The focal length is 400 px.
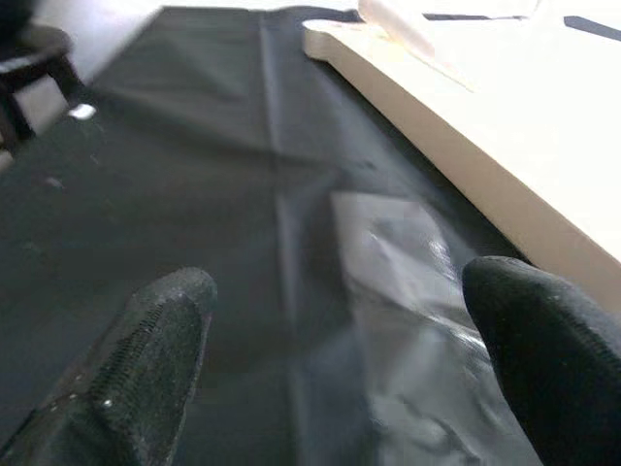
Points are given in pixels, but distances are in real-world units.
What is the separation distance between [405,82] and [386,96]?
2.1 cm

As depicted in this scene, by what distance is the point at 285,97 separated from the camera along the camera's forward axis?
0.402m

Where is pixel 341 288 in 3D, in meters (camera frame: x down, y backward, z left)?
(0.031, -0.214, -0.013)

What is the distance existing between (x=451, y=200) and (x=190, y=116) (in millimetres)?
238

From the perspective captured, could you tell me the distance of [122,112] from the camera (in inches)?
14.22

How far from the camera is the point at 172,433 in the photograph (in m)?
0.071

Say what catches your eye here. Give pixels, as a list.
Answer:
- crinkled clear plastic bag (408, 262)

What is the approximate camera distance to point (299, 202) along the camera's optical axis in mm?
270

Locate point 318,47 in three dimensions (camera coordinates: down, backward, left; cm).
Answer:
(-22.8, -48.3, -0.1)

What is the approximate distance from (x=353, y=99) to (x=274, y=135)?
0.121 metres

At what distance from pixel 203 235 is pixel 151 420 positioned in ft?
0.608

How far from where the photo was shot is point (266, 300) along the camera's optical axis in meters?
0.206

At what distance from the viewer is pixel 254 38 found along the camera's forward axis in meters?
0.561

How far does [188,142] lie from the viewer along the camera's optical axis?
0.322 meters

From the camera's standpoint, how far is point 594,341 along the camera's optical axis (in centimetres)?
6.2

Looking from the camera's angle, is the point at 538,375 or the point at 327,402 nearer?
the point at 538,375

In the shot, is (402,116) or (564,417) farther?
(402,116)

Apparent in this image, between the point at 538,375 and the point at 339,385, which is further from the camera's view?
the point at 339,385
